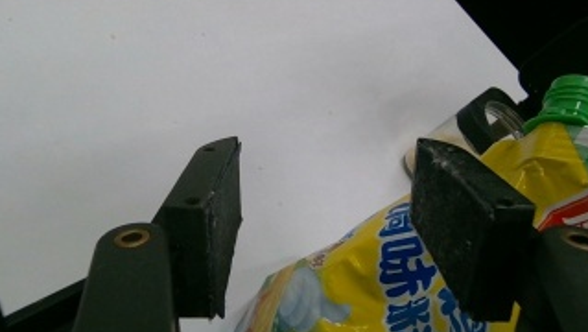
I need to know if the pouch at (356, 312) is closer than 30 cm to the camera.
Yes
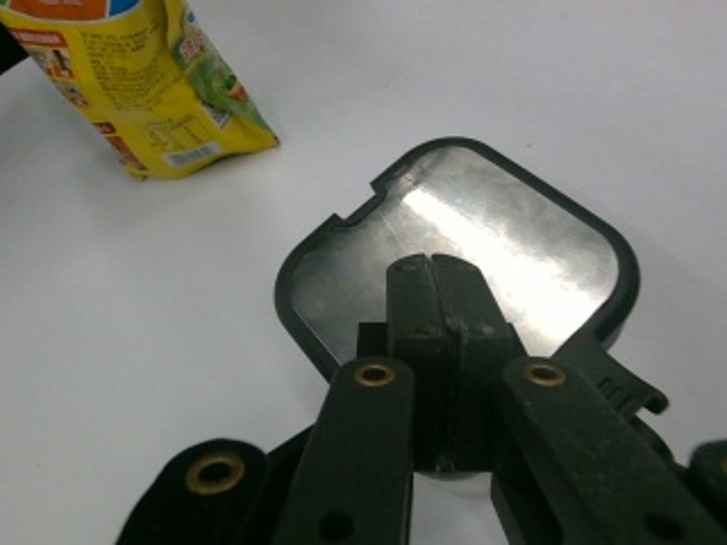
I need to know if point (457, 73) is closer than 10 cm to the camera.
No
